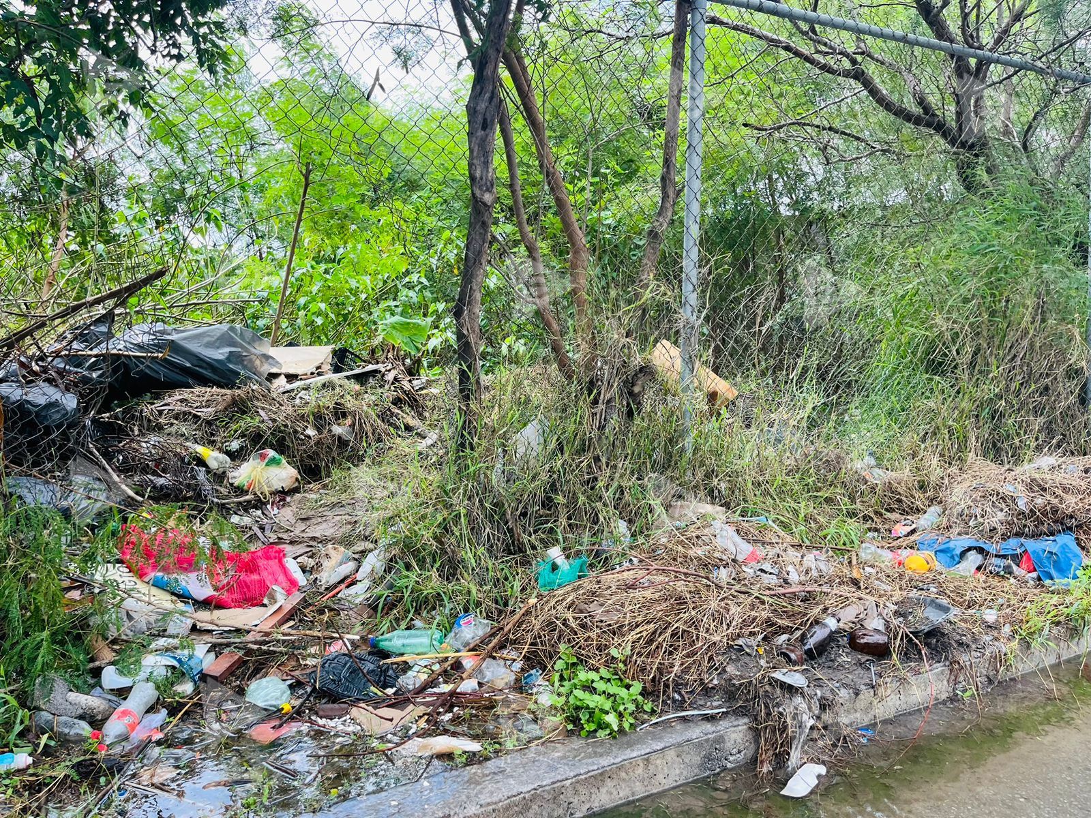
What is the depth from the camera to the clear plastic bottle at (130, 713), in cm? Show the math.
Edge pixels: (153, 683), (106, 744)
Real size across the view ~ 20.2 cm
Apparent size = sqrt((153 - 106)**2 + (744 - 683)**2) = 77 px
Focal length ~ 810 px
Depth = focal length * real size / apparent size = 810 * 20.2 / 77 = 212.5 cm
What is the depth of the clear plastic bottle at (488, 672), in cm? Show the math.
Edge pixels: (460, 662), (515, 678)
Real size across the view ~ 17.1 cm
Apparent size = sqrt((515 - 460)**2 + (678 - 662)**2) = 57 px
Depth = focal length * real size / apparent size = 810 * 17.1 / 57 = 243.0 cm
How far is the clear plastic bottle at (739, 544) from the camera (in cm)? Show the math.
Edge pixels: (711, 522), (757, 562)
Real size across the view ~ 23.0 cm
Apparent size = sqrt((757 - 711)**2 + (562 - 522)**2) = 61 px
Depth = focal length * real size / apparent size = 810 * 23.0 / 61 = 305.4 cm
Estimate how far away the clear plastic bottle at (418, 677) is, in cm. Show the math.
Edge pixels: (401, 691), (434, 660)
Real size across the view ~ 13.4 cm
Apparent size = sqrt((434 - 401)**2 + (691 - 660)**2) = 45 px
Depth = focal length * real size / apparent size = 810 * 13.4 / 45 = 241.2 cm
